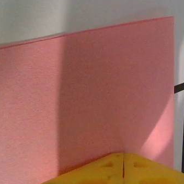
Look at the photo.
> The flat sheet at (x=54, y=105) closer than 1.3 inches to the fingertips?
no
